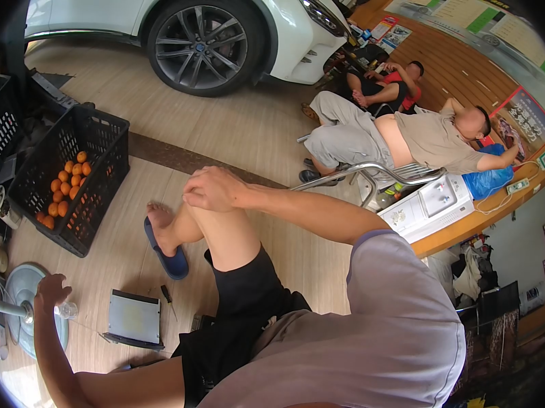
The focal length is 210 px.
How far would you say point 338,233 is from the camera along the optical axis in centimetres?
33.7

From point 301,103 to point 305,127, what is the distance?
368 millimetres

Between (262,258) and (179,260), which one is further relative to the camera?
(179,260)

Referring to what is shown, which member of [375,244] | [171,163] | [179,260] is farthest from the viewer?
[171,163]

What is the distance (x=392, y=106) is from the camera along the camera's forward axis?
1.377m

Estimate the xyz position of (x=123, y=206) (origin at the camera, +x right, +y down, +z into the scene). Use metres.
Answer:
(-0.601, 0.008, 0.689)

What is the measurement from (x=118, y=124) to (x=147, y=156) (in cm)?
28.9

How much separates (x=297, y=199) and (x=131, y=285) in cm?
66.3

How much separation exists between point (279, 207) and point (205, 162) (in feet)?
2.486

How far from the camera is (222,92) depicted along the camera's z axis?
1221 millimetres

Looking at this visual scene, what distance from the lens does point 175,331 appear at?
0.589m

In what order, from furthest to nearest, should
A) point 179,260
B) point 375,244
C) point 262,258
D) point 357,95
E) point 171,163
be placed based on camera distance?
1. point 357,95
2. point 171,163
3. point 179,260
4. point 262,258
5. point 375,244

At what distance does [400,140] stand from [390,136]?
54mm

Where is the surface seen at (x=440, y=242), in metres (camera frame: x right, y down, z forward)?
(1.266, 0.275, 1.170)

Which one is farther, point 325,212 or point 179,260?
point 179,260

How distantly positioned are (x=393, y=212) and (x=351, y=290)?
4.292 ft

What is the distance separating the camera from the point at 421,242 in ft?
4.182

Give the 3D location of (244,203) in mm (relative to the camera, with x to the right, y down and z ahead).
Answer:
(-52, -1, 380)

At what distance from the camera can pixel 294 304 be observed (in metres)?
0.504

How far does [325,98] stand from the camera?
1.134m

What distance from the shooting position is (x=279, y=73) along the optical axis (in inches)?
42.97

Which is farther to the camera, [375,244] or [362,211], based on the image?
[362,211]

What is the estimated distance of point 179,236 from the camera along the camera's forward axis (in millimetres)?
536
